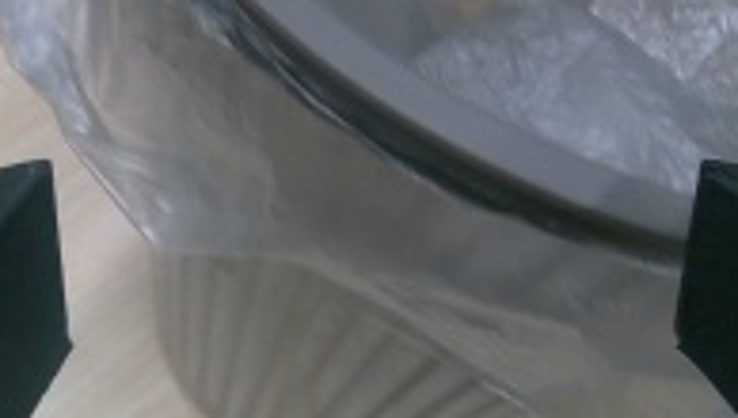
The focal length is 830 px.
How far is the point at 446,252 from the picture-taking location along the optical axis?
13.5 cm

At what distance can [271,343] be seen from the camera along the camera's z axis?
0.237 meters

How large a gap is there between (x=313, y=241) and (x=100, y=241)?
0.254 m

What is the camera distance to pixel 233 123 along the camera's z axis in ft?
0.443

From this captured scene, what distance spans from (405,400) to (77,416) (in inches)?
6.46

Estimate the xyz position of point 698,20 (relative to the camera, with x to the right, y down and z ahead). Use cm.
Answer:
(8.0, -4.6, 20.7)

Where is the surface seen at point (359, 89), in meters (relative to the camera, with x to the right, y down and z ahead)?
(-0.002, -0.018, 0.123)

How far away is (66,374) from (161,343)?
0.041 meters

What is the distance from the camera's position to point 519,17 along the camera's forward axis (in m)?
0.183

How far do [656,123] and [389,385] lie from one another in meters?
0.102

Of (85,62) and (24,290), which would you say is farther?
(85,62)

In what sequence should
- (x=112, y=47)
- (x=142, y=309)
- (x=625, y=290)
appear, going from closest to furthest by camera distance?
(x=625, y=290) < (x=112, y=47) < (x=142, y=309)

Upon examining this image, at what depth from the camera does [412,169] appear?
125 millimetres

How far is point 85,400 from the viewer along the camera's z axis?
1.107ft

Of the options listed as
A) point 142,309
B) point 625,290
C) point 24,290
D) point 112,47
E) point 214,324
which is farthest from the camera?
point 142,309

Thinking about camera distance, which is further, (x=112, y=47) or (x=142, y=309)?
(x=142, y=309)

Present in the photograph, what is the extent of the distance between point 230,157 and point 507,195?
0.047 meters

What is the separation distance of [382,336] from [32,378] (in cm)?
12.0

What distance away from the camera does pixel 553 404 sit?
0.163 metres

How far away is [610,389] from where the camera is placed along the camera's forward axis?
0.512ft

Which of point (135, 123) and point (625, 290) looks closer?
point (625, 290)

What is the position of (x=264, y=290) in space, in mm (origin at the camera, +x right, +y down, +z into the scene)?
(-27, 21, 210)

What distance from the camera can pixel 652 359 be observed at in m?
0.141
